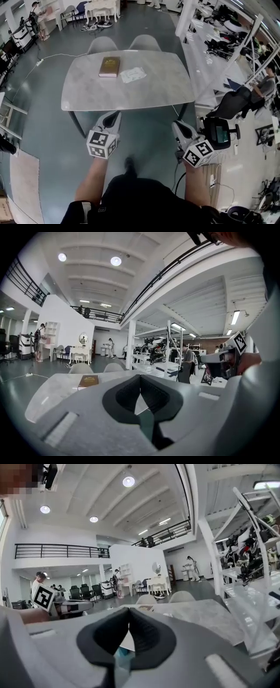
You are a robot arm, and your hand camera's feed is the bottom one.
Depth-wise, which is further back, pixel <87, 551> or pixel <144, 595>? pixel <87, 551>
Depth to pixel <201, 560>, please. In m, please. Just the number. 4.76
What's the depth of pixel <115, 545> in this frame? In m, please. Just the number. 5.55
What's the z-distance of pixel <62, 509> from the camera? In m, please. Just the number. 2.80
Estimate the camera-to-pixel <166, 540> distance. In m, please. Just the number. 5.35
